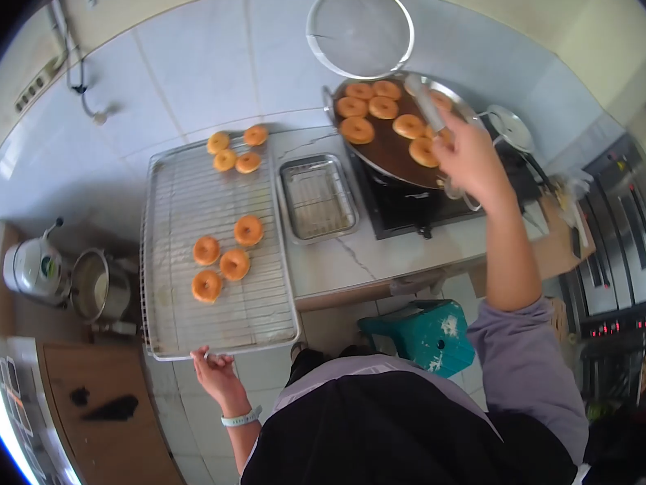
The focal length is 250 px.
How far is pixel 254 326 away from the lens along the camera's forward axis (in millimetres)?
535

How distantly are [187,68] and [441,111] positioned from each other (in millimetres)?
575

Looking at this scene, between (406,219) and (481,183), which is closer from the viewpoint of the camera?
(481,183)

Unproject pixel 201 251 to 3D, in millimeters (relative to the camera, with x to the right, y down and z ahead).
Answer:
(-293, 20, 562)

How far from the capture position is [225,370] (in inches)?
16.04

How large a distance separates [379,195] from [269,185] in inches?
11.21

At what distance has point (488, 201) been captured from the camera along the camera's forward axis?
227mm

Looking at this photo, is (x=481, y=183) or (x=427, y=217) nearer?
(x=481, y=183)

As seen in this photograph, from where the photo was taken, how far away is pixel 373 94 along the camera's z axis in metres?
0.524

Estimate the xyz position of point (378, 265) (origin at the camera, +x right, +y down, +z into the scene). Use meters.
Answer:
(0.136, 0.057, 0.613)

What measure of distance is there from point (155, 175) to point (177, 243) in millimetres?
279

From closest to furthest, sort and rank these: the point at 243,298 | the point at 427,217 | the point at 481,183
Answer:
the point at 481,183
the point at 243,298
the point at 427,217

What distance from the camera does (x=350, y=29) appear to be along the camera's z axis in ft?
1.073

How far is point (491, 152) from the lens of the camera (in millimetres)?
222

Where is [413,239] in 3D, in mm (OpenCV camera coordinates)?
(237, -10, 638)

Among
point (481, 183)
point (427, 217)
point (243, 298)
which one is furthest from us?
point (427, 217)

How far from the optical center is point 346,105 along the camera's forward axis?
0.506 metres

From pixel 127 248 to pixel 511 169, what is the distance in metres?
1.508

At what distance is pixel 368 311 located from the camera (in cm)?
127.9

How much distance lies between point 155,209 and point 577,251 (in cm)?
159.4

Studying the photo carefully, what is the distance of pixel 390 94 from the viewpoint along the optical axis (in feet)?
1.738

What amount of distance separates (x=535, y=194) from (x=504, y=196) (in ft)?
2.710
